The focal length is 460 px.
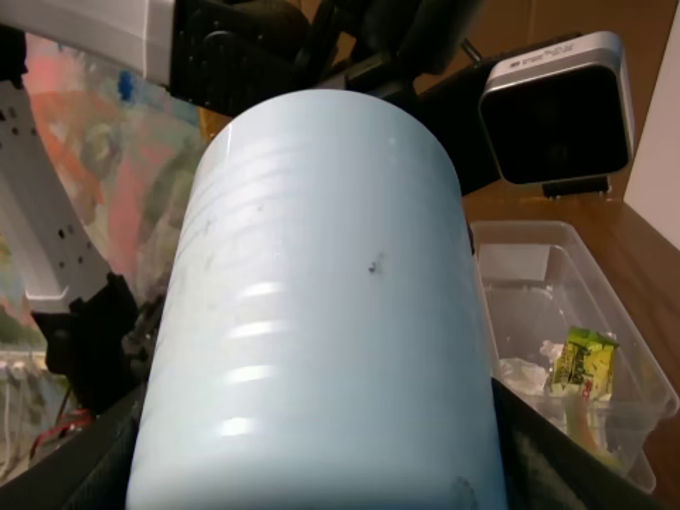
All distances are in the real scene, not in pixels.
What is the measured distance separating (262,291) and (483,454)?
44 millimetres

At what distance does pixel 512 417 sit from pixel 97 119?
41.42 inches

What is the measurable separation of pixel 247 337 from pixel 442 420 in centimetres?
3.3

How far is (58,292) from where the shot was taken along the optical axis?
0.393 meters

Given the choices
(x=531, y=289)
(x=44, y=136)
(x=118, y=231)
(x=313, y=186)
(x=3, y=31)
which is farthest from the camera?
(x=118, y=231)

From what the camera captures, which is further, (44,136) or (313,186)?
(44,136)

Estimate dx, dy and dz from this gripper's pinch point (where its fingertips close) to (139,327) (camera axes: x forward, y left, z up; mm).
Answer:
(480, 251, -59)

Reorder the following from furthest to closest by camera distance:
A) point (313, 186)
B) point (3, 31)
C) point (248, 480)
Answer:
point (3, 31), point (313, 186), point (248, 480)

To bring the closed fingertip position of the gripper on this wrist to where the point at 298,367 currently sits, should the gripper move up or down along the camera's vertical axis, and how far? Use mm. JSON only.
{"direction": "up", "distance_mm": 18}

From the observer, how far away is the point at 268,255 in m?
0.079

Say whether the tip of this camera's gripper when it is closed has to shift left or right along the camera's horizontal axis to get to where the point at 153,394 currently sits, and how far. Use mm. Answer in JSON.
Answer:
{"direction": "left", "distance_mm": 25}

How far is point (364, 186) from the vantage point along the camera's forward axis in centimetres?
8.9

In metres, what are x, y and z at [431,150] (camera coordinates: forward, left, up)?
(0.108, -0.021, 0.024)

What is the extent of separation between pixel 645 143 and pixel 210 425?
0.955 metres

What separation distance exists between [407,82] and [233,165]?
0.308ft

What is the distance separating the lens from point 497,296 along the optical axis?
651mm

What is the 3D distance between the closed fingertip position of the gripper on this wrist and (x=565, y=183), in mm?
130

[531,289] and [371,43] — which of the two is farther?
[531,289]

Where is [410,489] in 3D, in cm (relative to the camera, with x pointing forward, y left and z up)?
(6.4, -1.0, -3.2)

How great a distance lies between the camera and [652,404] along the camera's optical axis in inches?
15.06

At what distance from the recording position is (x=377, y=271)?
0.263ft

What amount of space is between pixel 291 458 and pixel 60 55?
106.6 cm

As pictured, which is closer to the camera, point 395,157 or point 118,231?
point 395,157

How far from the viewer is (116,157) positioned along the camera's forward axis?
3.167 ft

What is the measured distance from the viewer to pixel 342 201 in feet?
0.281

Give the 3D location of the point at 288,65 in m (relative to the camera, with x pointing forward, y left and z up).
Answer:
(0.229, 0.026, 0.095)

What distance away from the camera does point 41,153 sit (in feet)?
1.219
